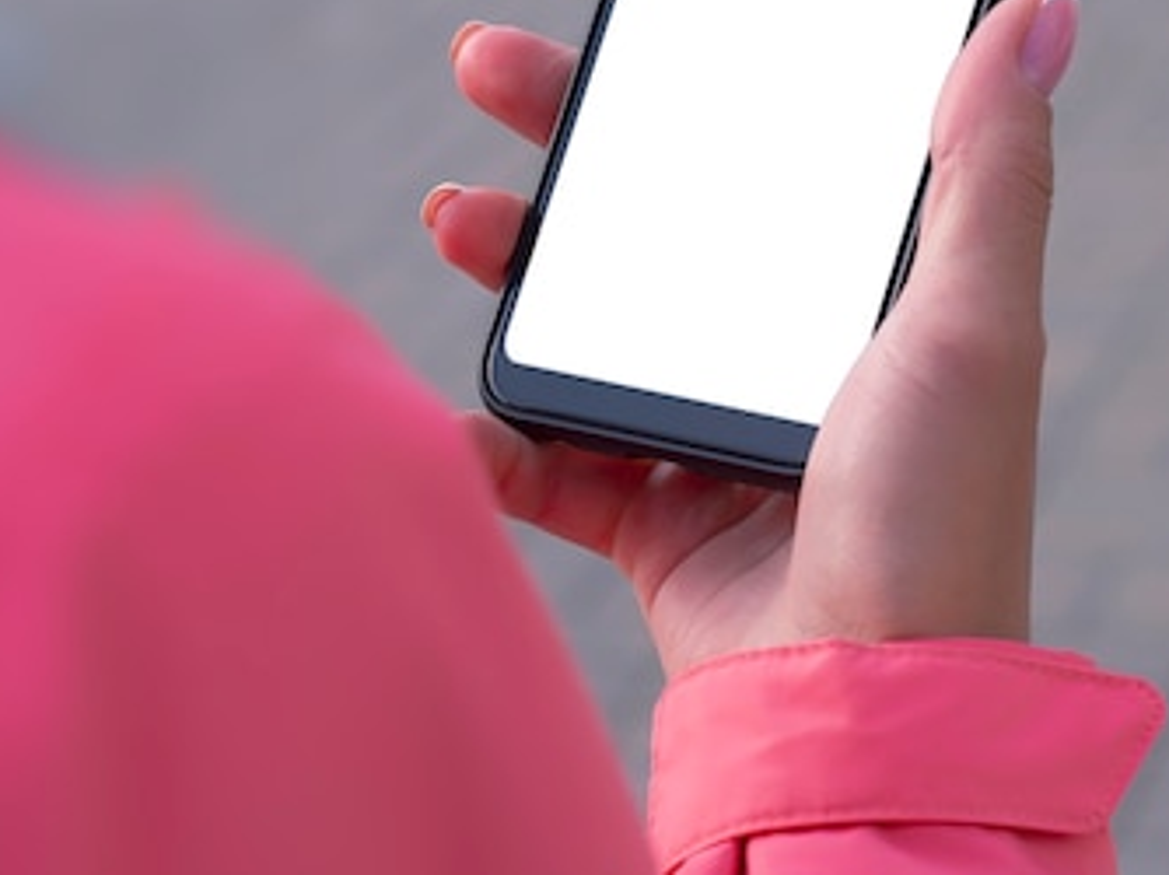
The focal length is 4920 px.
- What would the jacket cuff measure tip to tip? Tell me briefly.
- Estimated 8.1 centimetres.
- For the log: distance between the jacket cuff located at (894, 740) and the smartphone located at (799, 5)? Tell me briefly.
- About 19.9 centimetres apart.
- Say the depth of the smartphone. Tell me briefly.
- Somewhere near 93.1 centimetres.
